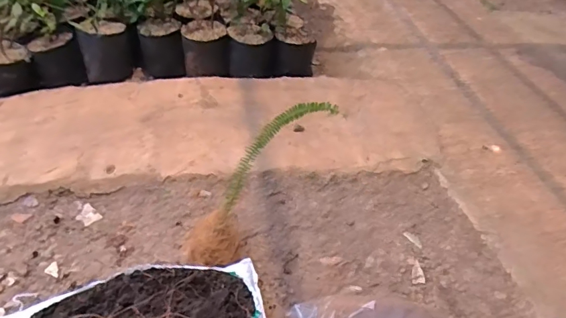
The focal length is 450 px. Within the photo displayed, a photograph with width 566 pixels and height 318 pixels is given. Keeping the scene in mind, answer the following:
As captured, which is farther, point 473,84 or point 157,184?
point 473,84

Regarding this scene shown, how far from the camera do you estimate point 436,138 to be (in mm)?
1366

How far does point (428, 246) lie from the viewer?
3.484 feet

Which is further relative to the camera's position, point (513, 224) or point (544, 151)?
point (544, 151)

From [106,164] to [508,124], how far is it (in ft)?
4.019

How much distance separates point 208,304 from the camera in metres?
0.856

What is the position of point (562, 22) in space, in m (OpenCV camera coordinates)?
(1.311, -0.639, 2.123)

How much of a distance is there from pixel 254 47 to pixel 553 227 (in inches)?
39.12

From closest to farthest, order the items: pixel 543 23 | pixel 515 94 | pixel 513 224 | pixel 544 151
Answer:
pixel 513 224, pixel 544 151, pixel 515 94, pixel 543 23

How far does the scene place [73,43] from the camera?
1.419 meters

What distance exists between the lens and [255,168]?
1182 mm

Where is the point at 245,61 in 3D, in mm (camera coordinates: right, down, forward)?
(-125, -322, 1495)

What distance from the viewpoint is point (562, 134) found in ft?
4.693

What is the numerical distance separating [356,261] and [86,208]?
0.648m

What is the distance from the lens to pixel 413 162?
127.8 centimetres

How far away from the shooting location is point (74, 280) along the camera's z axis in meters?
0.942

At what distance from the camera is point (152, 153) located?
3.916ft

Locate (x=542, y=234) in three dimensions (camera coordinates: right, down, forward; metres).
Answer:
(0.625, 0.182, 1.093)

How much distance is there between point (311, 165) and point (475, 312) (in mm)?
524

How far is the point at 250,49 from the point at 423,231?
2.603ft

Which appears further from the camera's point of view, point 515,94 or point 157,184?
point 515,94

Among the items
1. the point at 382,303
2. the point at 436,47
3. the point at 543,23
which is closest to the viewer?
the point at 382,303

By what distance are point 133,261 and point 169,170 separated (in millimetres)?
275
